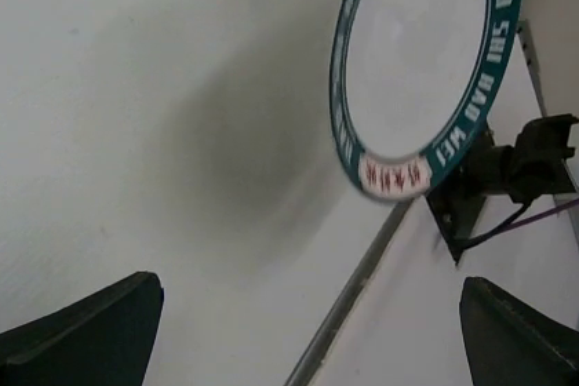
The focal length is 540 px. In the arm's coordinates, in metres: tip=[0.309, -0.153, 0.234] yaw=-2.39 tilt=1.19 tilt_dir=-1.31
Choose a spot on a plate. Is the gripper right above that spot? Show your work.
Plate: at (425, 33)
Where the gripper would land: (11, 273)
Offset right in the image ≈ 0.157 m
Offset up in the image ≈ 0.140 m
Image right, in the arm's axes = (cos(yaw), sin(yaw)) = (cos(-2.39), sin(-2.39)) = (-0.731, -0.683)
Image up, in the arm's axes = (-sin(yaw), cos(yaw)) = (0.683, -0.731)
Move = offset right * image right + offset up * image up = 0.157 * (-0.731, -0.683) + 0.140 * (0.683, -0.731) = (-0.019, -0.210) m
Target = tip + move = (0.309, -0.153) + (-0.019, -0.210) = (0.290, -0.363) m
Distance to move = sqrt((-0.019)^2 + (-0.210)^2) = 0.211 m
Lined up (within 0.02 m)? 0.211 >= 0.02, so no
